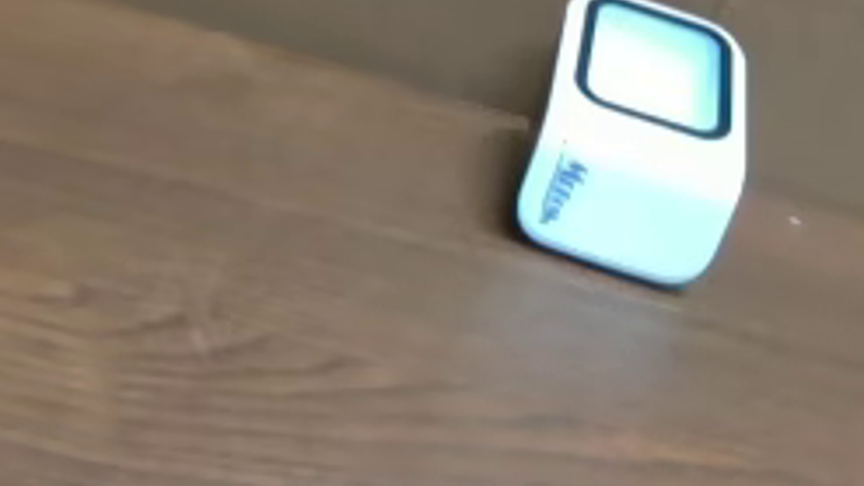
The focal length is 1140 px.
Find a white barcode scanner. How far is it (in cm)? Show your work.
Position in the image: (634, 180)
Endpoints: (547, 114), (744, 165)
Apparent span = sqrt((744 - 547)^2 + (165 - 114)^2) = 203 px
True span: about 8.7 cm
Distance from the camera = focal length * true span / apparent span = 1140 * 8.7 / 203 = 48.9 cm
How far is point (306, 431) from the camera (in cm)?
36.8
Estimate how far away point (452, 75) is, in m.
0.635
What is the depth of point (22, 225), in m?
0.422
